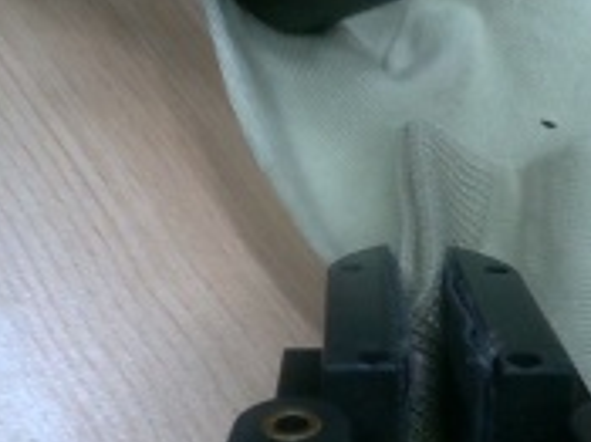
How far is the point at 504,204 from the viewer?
99 millimetres

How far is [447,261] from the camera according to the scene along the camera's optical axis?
0.304ft

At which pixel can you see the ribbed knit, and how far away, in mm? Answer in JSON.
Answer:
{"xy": [508, 214], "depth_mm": 98}

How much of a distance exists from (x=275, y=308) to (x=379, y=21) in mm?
48

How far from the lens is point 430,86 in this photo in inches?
4.36

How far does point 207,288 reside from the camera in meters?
0.12

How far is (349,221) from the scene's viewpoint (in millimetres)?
101

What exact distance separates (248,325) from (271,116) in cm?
3.3

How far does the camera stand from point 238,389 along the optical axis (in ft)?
0.37

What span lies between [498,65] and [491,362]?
0.180 feet

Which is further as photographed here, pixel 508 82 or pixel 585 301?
pixel 508 82

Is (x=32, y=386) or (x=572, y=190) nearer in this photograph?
(x=572, y=190)

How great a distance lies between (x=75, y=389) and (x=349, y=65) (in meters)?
0.07

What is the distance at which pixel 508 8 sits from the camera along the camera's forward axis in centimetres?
11.2

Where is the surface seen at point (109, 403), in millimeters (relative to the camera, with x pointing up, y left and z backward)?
(-28, 28, -113)

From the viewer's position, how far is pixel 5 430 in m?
0.11

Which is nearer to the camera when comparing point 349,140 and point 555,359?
point 555,359

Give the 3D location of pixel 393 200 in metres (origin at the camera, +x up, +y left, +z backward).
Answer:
(0.003, -0.014, -0.101)
